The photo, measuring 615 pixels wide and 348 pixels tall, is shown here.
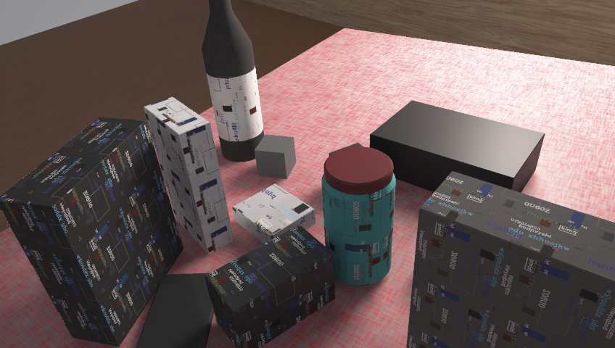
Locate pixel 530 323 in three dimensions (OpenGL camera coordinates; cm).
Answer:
(15.2, -10.2, -32.0)

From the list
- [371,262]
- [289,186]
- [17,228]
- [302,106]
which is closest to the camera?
[17,228]

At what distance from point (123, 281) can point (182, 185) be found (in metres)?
0.13

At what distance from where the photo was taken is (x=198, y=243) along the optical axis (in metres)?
0.62

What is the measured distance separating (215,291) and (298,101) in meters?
0.57

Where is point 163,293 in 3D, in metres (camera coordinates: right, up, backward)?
(-0.168, -0.139, -0.548)

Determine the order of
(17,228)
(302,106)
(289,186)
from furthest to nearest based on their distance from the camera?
(302,106) → (289,186) → (17,228)

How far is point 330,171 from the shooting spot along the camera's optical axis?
48.4 cm

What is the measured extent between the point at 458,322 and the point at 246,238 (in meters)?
0.33

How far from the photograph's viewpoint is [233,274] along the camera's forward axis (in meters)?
0.48

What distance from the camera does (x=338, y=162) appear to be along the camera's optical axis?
0.50 metres

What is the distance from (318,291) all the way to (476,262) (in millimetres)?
223

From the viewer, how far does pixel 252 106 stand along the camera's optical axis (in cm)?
74.1

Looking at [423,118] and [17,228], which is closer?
[17,228]

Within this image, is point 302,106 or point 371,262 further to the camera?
point 302,106

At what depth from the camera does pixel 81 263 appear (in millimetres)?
432

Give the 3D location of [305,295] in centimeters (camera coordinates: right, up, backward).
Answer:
(-0.2, -12.9, -49.7)

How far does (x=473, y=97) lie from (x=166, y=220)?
2.119ft

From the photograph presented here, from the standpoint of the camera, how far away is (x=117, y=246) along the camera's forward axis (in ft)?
1.58

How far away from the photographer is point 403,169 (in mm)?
699

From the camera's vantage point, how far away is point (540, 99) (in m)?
0.90

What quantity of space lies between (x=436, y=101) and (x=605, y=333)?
683 millimetres

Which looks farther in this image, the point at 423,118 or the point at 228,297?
the point at 423,118
